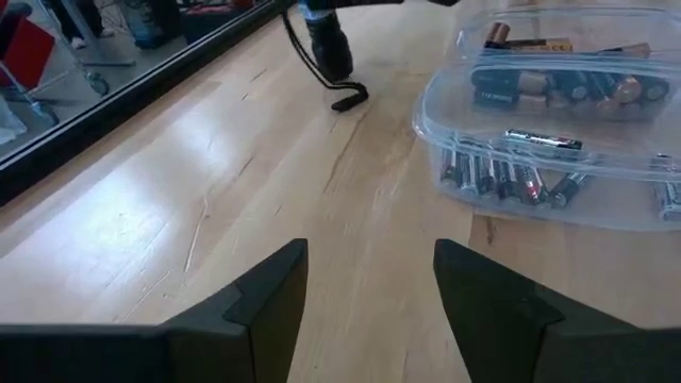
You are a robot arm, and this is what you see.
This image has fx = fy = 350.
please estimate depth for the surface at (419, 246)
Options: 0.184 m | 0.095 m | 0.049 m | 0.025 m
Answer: 0.184 m
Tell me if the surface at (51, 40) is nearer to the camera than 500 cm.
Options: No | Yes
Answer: Yes
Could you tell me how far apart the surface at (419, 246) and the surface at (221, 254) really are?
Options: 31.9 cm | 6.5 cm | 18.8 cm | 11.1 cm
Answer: 11.1 cm
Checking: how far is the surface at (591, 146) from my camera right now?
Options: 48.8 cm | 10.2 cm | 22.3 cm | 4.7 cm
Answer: 22.3 cm
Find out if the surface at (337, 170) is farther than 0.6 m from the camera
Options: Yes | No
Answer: No
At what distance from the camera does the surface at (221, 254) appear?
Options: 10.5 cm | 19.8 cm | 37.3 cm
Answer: 19.8 cm
